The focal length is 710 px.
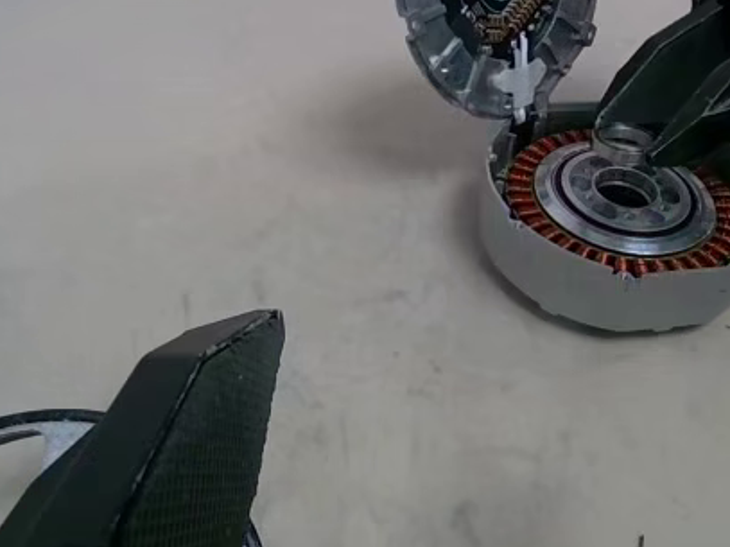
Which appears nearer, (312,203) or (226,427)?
(226,427)

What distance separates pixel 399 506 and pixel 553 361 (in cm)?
6.0

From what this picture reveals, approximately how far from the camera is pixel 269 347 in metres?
0.10

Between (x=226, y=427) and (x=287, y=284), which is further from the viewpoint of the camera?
(x=287, y=284)

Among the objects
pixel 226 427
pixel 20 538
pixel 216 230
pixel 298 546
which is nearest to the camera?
pixel 20 538

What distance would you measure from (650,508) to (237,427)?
0.387 feet

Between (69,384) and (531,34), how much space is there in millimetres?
161

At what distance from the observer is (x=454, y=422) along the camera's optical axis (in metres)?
0.18

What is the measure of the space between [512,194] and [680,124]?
5.0 centimetres

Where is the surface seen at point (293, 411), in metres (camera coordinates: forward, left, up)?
(0.181, 0.018, -0.035)

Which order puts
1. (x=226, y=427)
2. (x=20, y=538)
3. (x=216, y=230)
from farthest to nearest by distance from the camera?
(x=216, y=230)
(x=226, y=427)
(x=20, y=538)

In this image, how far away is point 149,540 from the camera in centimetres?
6.3

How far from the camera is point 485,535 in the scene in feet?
0.52

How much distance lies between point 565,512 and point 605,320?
0.06 meters

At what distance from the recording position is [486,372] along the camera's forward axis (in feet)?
0.62

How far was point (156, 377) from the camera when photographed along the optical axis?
2.97 inches

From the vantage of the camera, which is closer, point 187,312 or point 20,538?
point 20,538

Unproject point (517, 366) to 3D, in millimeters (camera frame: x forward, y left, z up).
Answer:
(190, -42, -26)

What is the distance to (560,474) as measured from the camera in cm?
16.8

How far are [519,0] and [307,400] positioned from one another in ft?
0.43

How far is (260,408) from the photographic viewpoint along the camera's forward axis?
0.313ft

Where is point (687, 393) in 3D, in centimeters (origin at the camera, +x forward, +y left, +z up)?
(18.5, -8.8, -3.3)

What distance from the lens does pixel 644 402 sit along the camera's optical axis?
183 millimetres
